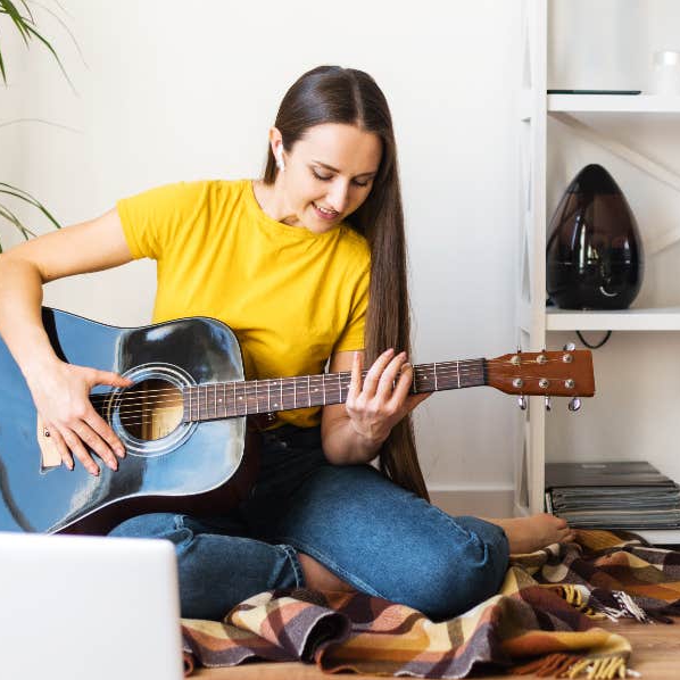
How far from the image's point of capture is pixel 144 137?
2443mm

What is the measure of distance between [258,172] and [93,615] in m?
1.40

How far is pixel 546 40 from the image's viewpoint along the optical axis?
7.45ft

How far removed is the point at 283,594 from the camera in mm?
1825

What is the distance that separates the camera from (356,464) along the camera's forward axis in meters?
1.96

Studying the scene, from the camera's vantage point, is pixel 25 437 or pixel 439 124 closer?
pixel 25 437

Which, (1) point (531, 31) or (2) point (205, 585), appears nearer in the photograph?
(2) point (205, 585)

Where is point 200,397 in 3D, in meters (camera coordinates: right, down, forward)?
(-0.20, 0.08, 1.76)

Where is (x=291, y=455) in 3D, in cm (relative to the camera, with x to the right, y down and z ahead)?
(-8, 18, 197)

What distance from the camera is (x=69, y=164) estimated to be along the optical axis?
2443mm

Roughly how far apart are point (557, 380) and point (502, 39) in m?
0.99

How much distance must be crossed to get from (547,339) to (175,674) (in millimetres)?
1508

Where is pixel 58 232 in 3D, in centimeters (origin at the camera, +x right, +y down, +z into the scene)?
(-46, -17, 197)

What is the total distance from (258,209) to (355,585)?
60 cm

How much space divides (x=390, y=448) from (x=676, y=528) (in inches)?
26.4

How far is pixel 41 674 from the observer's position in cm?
124

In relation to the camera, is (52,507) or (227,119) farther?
(227,119)

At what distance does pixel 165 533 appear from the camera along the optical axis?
174 centimetres

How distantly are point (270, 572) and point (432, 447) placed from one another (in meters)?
0.81

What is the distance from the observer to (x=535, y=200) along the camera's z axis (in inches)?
89.8

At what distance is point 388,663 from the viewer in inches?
64.1
